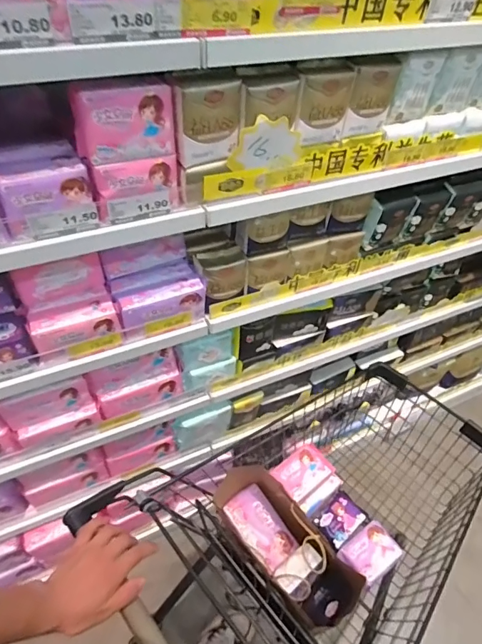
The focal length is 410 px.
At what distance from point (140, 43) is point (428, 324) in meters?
1.173

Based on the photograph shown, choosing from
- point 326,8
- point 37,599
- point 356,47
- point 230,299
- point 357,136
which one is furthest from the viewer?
point 230,299

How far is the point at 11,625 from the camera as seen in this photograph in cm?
41.6

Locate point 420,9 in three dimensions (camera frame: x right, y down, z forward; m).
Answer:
(0.257, -0.447, 0.594)

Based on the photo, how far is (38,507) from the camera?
1.105 m

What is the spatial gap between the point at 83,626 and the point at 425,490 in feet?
3.032

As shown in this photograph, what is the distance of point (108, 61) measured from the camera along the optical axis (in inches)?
18.81

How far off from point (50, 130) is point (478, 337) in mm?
1593

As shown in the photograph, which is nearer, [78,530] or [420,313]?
[78,530]

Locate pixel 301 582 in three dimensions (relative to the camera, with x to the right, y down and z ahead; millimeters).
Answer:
(111, 480, 764)

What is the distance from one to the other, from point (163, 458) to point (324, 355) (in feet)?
1.759

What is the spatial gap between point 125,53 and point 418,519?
3.803ft

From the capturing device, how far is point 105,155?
1.789ft

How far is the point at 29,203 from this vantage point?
54.6 centimetres

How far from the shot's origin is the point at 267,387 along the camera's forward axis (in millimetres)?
1158

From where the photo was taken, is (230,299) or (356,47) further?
(230,299)

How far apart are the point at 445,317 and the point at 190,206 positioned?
1.049 meters

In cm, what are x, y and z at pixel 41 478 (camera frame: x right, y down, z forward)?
(-49.7, 38.9, 103.4)

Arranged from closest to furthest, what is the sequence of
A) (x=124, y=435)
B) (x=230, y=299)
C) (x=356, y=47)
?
(x=356, y=47), (x=230, y=299), (x=124, y=435)

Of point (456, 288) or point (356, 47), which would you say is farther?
point (456, 288)

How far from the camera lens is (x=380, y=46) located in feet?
2.007

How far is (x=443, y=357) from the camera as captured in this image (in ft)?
5.126

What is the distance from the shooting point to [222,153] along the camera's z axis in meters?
0.613
